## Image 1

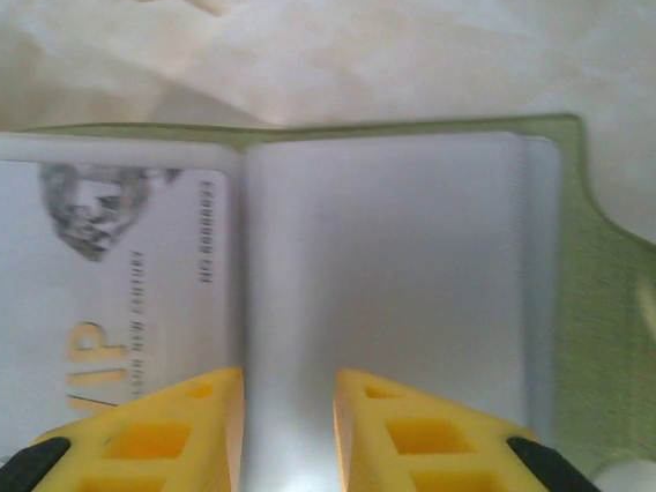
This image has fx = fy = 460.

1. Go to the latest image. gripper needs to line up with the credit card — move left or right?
left
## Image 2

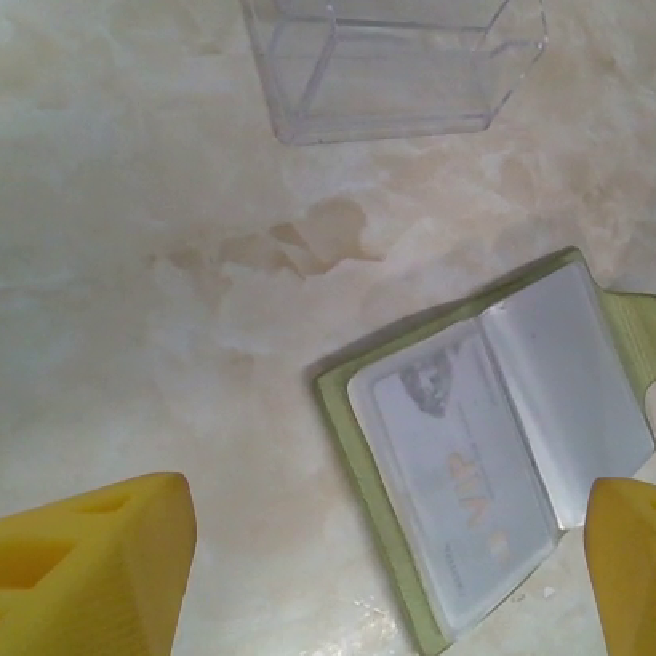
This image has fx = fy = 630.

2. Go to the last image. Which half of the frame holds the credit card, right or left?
right
